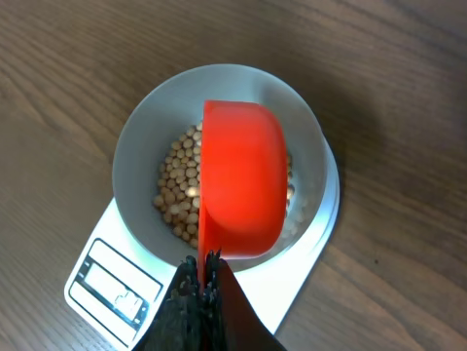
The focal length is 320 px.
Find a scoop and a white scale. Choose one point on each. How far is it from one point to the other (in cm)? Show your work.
Scoop: at (242, 146), depth ≈ 10.5 cm
White scale: at (120, 278), depth ≈ 24.1 cm
Gap in the image plane ≈ 11.5 cm
Depth gap = 24.1 - 10.5 = 13.6 cm
Total distance = √(gap in the image plane² + depth gap²) = √(11.5² + 13.6²) = 17.8 cm
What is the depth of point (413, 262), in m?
0.210
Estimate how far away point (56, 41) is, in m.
0.337
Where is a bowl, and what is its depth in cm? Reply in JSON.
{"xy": [169, 110], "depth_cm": 20.8}
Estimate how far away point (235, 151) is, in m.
0.104
